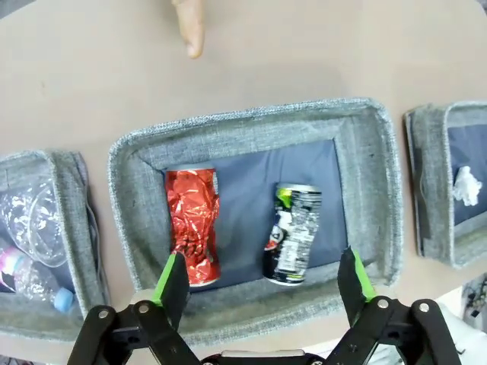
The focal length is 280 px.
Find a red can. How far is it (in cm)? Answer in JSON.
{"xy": [192, 224], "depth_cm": 27.6}
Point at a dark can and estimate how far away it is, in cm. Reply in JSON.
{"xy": [294, 232], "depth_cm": 29.0}
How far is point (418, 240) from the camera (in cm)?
35.2
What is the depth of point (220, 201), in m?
0.319
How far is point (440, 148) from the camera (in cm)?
27.5
